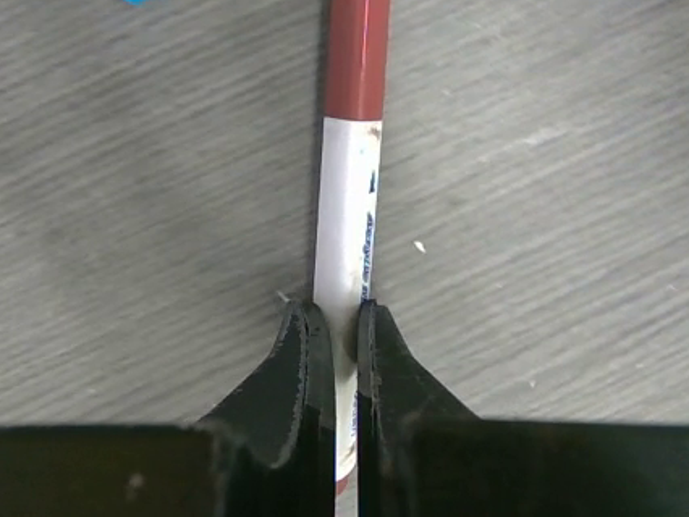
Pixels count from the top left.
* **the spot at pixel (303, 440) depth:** 7.7 cm
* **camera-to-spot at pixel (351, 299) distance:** 14.3 cm
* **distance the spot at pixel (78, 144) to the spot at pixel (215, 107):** 3.0 cm
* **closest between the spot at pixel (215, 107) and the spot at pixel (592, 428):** the spot at pixel (592, 428)
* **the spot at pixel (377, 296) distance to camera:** 15.4 cm
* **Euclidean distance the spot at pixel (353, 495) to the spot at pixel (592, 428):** 14.7 cm
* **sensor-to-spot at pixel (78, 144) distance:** 13.6 cm
